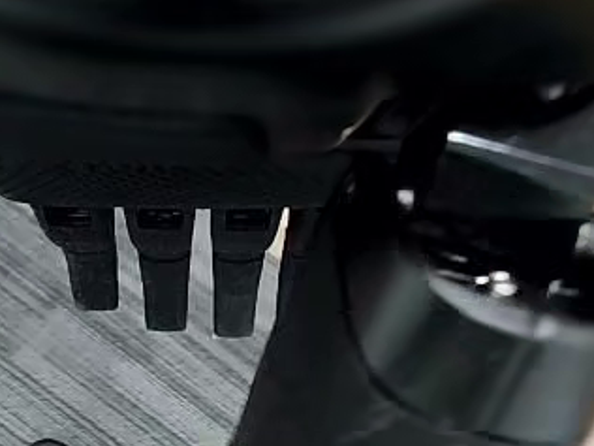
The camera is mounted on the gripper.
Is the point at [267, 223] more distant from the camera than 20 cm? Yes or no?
No.
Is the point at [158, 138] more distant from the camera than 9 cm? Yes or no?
No.
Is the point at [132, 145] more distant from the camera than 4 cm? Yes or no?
Yes.
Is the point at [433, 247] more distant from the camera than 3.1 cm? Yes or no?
Yes.
